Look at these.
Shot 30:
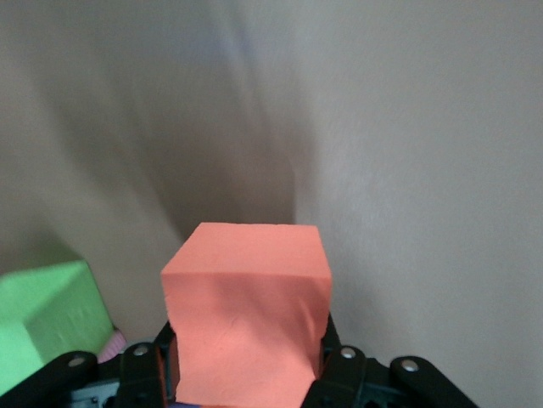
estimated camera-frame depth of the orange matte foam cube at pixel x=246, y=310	12 cm
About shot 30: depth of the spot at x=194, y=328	12 cm
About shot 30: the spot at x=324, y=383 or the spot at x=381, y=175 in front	the spot at x=324, y=383
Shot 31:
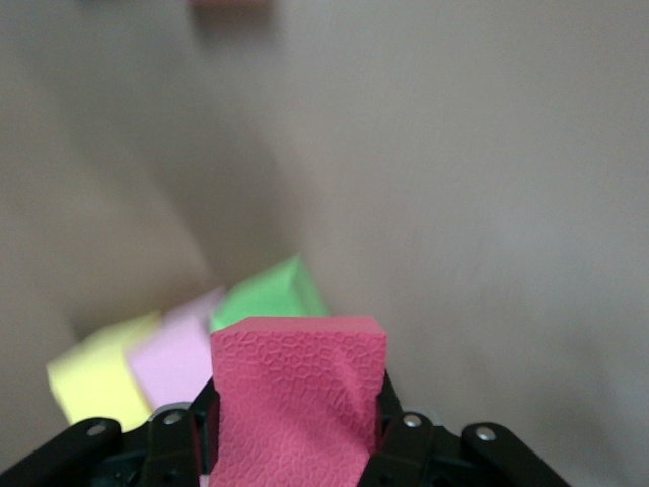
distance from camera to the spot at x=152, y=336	26 cm
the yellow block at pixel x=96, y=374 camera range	26 cm
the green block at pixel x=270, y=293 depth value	25 cm
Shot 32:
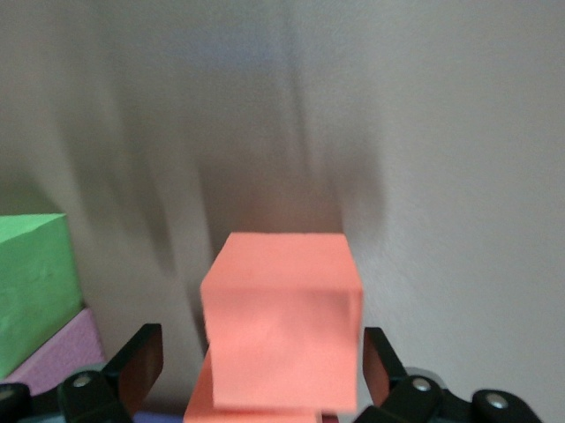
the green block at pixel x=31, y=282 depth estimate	16 cm
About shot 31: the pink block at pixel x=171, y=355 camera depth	26 cm
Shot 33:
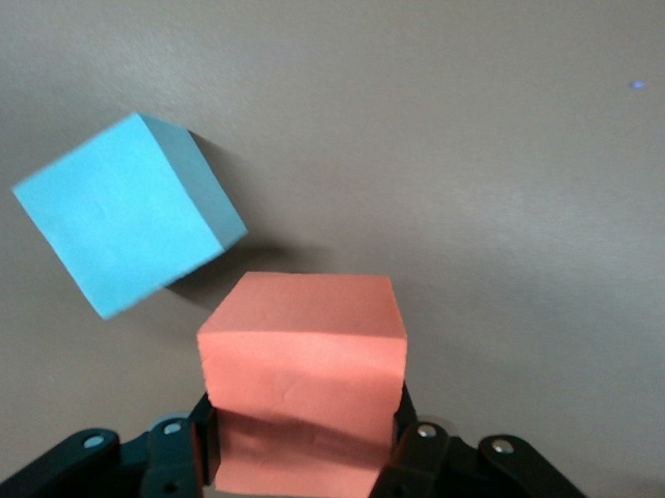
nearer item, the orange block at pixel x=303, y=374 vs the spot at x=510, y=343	the orange block at pixel x=303, y=374
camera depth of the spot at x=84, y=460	10 cm
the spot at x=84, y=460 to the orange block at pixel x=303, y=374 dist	6 cm
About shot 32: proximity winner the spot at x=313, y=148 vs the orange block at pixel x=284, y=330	the orange block at pixel x=284, y=330
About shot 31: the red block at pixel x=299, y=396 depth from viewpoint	13 cm
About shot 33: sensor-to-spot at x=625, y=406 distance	25 cm
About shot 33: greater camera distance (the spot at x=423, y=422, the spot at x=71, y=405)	the spot at x=71, y=405
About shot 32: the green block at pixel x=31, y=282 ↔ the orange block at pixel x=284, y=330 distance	13 cm
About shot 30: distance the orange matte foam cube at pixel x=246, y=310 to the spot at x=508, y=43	19 cm
